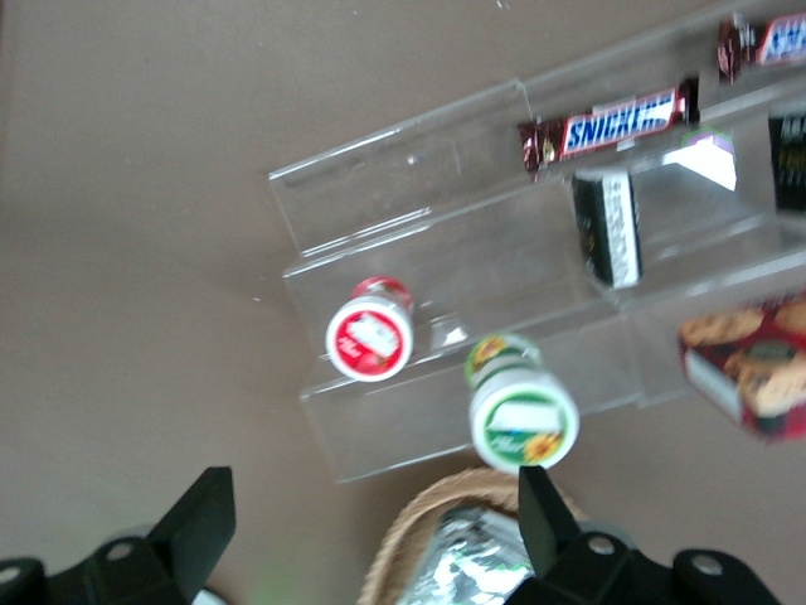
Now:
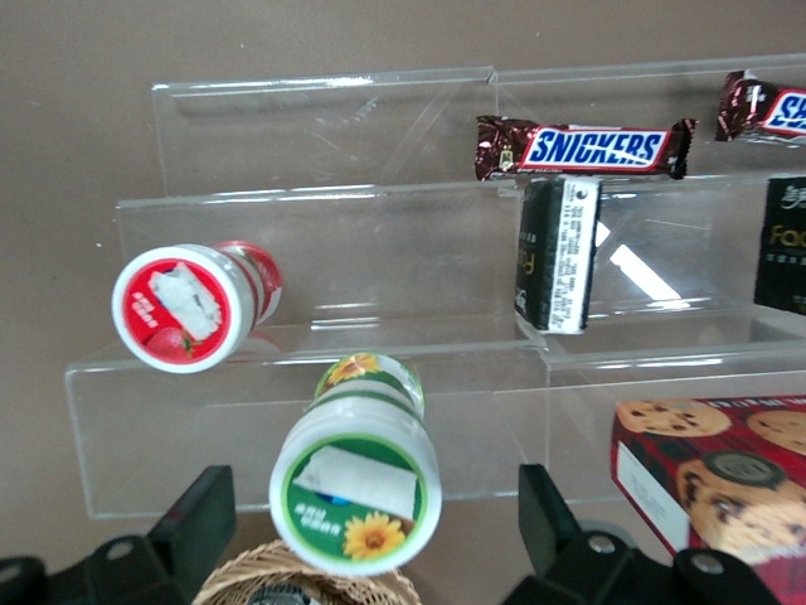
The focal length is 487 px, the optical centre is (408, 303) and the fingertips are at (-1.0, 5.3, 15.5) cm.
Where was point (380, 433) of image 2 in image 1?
[528, 389]
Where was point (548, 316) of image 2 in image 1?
[612, 278]
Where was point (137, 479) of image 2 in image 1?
[359, 453]
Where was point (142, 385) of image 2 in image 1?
[354, 393]
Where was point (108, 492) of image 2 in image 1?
[346, 464]
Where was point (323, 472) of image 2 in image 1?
[503, 419]
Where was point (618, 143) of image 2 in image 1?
[637, 112]
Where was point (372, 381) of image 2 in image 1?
[506, 356]
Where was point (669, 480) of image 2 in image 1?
[721, 373]
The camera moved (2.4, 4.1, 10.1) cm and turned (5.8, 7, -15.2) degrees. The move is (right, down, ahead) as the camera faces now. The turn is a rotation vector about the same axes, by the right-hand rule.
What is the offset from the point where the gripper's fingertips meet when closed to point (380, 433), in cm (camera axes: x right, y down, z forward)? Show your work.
Match in image 1: (528, 389)
Lens distortion: small
Without the rotation = (528, 389) rotated by (-5.8, -7, 15.2) degrees = (436, 459)
Shift in x = 436 − 380 = 56 px
Pixels from centre = 436 − 408 = 28 px
Depth = (focal length × move right − pixels from centre × move ahead) ÷ shift = (487 × 2.4 − 28 × 10.1) ÷ 56 = (1168.8 − 282.8) ÷ 56 = 886 ÷ 56 = 15.8 cm
Right of the camera = (x − centre x) × depth ÷ focal length = (380 − 408) × 15.8 ÷ 487 = -0.9 cm
Down from the camera = (y − centre y) × depth ÷ focal length = (433 − 303) × 15.8 ÷ 487 = 4.2 cm
From the fingertips = (right, down, depth) − fingertips = (-0.9, 4.2, 15.8) − (-1.0, 5.3, 15.5) = (0.1, -1.1, 0.3) cm
If I closed now, would that point be between the fingertips? maybe
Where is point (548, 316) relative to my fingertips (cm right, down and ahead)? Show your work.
Match in image 1: (612, 278)
Lens distortion: small
Without the rotation = (612, 278) rotated by (-5.8, -7, 15.2) degrees = (540, 372)
Shift in y = 372 − 316 = 56 px
Pixels from centre = 372 − 303 = 69 px
Depth = (focal length × move down − pixels from centre × move ahead) ÷ shift = (487 × 4.1 − 69 × 10.1) ÷ 56 = (1996.7 − 696.9) ÷ 56 = 1299.8 ÷ 56 = 23.2 cm
Right of the camera = (x − centre x) × depth ÷ focal length = (548 − 408) × 23.2 ÷ 487 = 6.7 cm
Down from the camera = (y − centre y) × depth ÷ focal length = (316 − 303) × 23.2 ÷ 487 = 0.6 cm
From the fingertips = (right, down, depth) − fingertips = (6.7, 0.6, 23.2) − (-1.0, 5.3, 15.5) = (7.7, -4.7, 7.7) cm
If I closed now, would that point be between the fingertips? no
